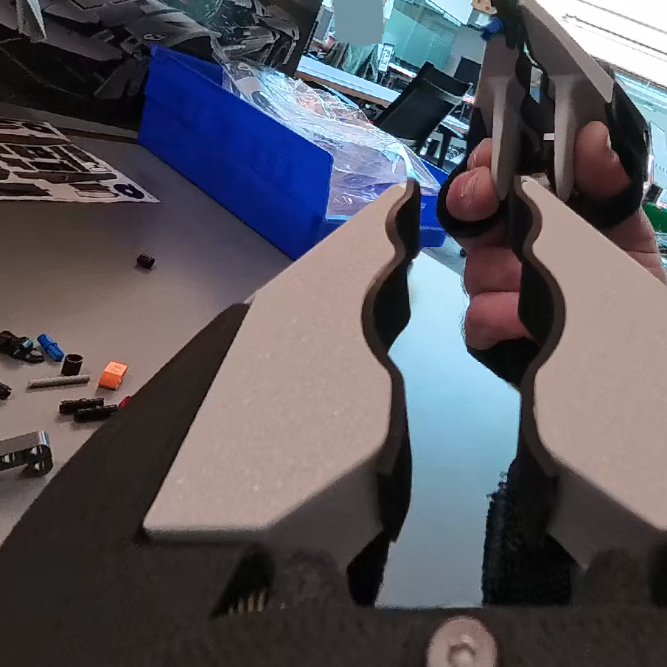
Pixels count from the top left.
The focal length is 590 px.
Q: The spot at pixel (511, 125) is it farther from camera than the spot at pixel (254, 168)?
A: No.
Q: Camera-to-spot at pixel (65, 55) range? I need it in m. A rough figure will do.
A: The photo places the spot at pixel (65, 55) at a depth of 0.62 metres.
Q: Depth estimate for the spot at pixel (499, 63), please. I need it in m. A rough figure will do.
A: From the viewpoint of this photo, the spot at pixel (499, 63) is 0.21 metres away.
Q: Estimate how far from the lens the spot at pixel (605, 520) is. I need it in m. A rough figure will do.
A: Seen from the camera, the spot at pixel (605, 520) lies at a depth of 0.06 metres.
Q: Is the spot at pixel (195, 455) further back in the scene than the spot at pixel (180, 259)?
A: No.
